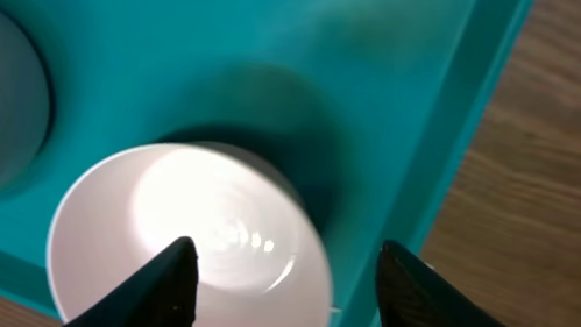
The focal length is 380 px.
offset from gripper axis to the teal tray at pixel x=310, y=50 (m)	right: 0.01 and up: 0.03
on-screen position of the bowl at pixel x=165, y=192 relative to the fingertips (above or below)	above
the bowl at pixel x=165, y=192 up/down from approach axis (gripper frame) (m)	down: 0.04
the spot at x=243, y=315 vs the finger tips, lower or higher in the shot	lower
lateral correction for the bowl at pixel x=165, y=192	left
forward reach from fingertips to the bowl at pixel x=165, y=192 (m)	0.09
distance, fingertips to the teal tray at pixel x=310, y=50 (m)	0.11
